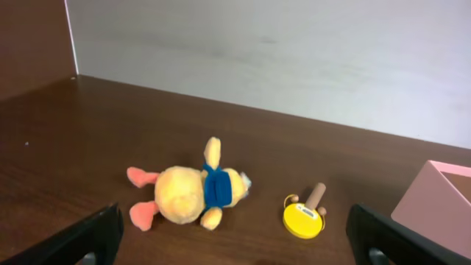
Q1. Suppose a hand passes sideways just in front of the lens, blocking the yellow disc toy at column 303, row 219 earlier than the yellow plush toy at column 195, row 191. From which side, left or right, did it enter?
A1. right

Q2. With a horizontal ruler's zero at the left edge of the photo, which has the larger reading, the yellow disc toy at column 303, row 219 or the yellow plush toy at column 195, row 191?
A2. the yellow disc toy

